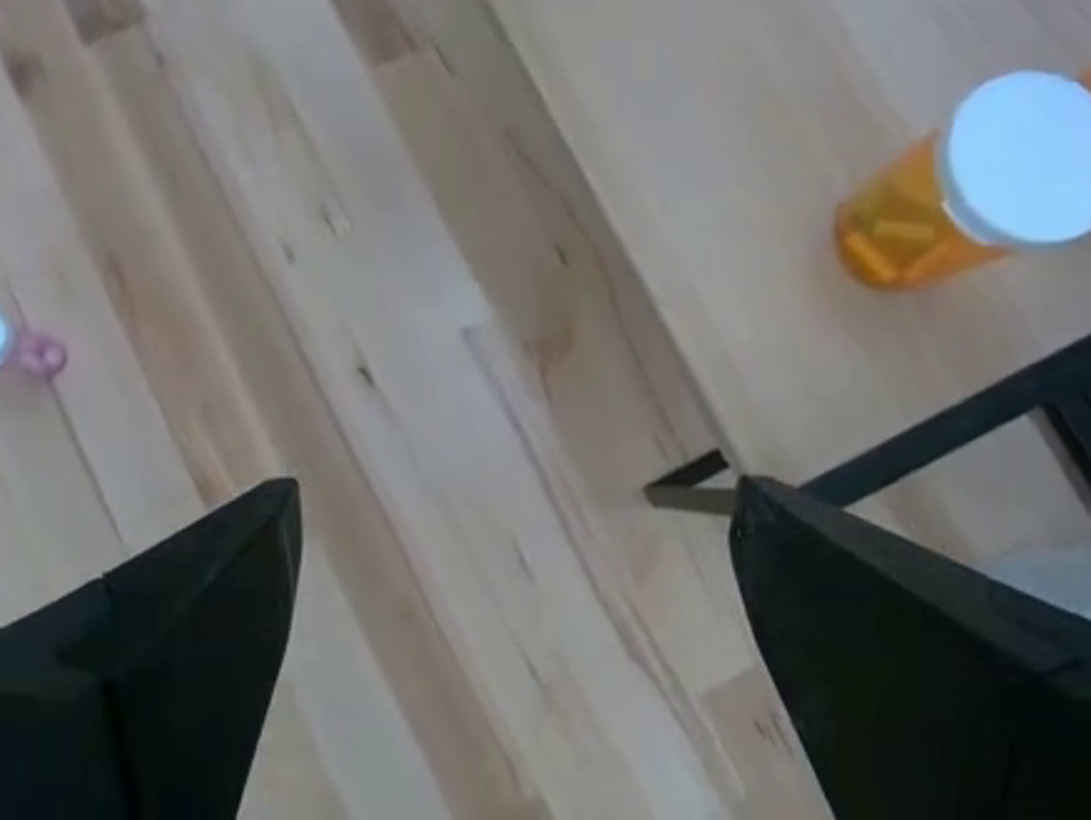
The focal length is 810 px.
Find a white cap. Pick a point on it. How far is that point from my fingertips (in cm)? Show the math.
Where the fingertips would meet: at (521, 511), depth ≈ 10.9 cm
White cap: at (1029, 160), depth ≈ 20.2 cm
Forward = object depth − fingertip depth = 20.2 − 10.9 = 9.3 cm
Right of the fingertips ≈ 13.7 cm
Down from the fingertips ≈ -7.2 cm
Straight-line distance = √(forward² + right² + down²) = √(9.3² + 13.7² + (-7.2)²) = 18.1 cm
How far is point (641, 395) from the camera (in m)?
0.410
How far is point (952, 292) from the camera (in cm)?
26.6
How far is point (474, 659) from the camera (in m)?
0.394
